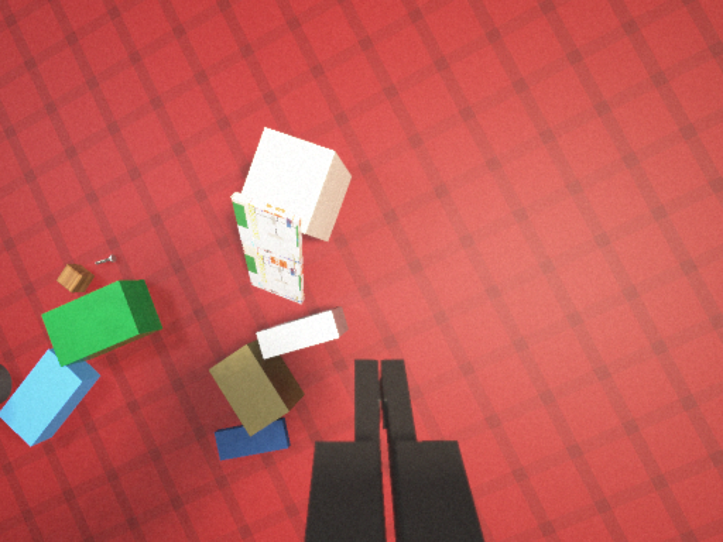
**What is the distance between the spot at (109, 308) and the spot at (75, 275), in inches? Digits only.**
2.3

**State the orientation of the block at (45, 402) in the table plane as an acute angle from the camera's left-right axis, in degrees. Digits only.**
50

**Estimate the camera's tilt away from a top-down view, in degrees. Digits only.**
7

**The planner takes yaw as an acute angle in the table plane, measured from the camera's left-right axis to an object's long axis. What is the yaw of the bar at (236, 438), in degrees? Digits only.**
13

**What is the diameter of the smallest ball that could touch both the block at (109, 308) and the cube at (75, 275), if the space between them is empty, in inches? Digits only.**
0.5

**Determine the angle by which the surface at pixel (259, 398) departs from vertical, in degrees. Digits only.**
90

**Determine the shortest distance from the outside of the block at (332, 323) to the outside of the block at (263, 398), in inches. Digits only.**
0.2

